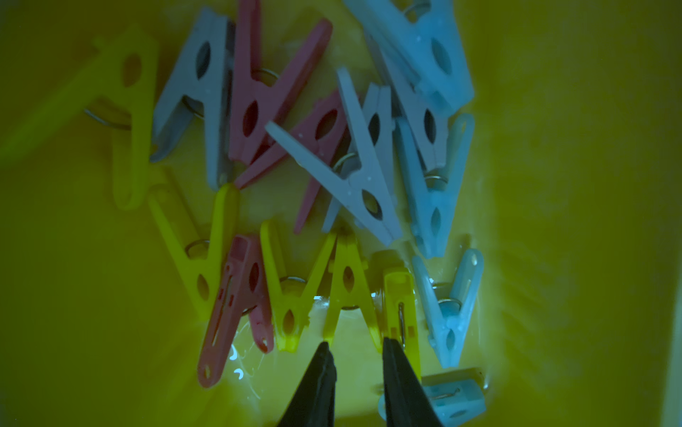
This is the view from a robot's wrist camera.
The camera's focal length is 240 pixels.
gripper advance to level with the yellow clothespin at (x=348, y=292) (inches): 0.5
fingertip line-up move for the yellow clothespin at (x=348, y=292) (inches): 0.0 to the left / 0.6 up
